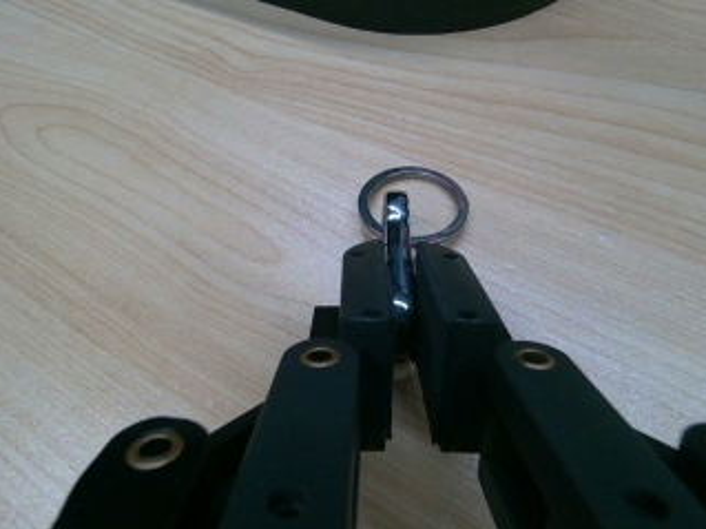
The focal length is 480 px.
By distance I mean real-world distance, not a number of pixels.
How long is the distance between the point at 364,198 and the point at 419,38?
0.074 meters

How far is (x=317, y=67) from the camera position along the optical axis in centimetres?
16.9

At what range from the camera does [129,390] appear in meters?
0.116

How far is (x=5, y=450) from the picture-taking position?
11.1cm

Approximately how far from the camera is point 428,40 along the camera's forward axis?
171mm

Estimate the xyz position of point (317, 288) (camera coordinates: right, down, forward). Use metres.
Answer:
(-0.009, 0.006, 0.126)

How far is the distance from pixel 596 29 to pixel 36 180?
195 millimetres

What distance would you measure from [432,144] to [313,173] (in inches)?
1.48

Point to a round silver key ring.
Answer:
(414, 204)

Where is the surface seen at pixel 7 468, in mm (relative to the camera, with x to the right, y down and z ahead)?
(-78, 46, 109)

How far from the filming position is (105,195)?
0.147 m

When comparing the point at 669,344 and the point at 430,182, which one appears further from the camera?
the point at 430,182

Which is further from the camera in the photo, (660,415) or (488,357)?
(660,415)

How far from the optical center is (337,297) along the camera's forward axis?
0.123 metres

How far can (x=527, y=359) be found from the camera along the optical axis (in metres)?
0.073

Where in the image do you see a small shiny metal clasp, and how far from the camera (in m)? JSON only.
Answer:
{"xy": [397, 260], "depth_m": 0.098}

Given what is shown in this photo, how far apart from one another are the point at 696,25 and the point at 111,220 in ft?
0.670

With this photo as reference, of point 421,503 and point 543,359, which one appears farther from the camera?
point 421,503

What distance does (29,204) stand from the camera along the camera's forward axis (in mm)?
148
